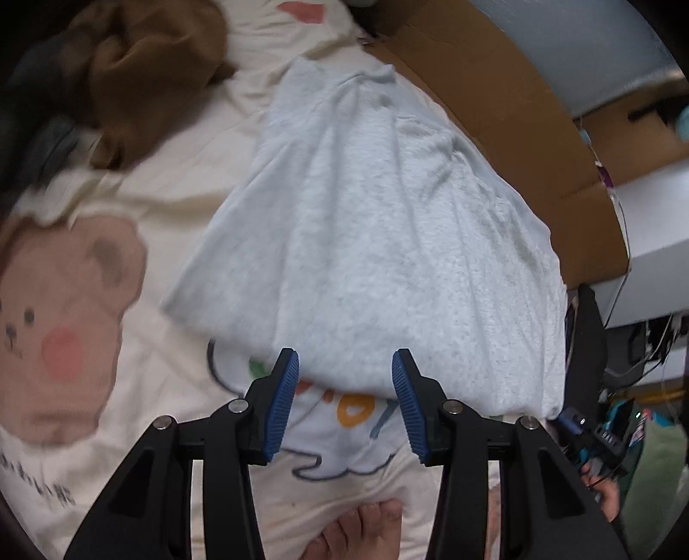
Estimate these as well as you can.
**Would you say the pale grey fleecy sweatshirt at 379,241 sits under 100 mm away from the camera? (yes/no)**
no

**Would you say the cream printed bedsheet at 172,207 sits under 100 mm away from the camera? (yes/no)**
no

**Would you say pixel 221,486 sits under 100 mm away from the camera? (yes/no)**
yes

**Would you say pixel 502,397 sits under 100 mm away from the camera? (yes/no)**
no

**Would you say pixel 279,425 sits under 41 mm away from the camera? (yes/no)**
no

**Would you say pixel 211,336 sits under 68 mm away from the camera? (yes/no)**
no

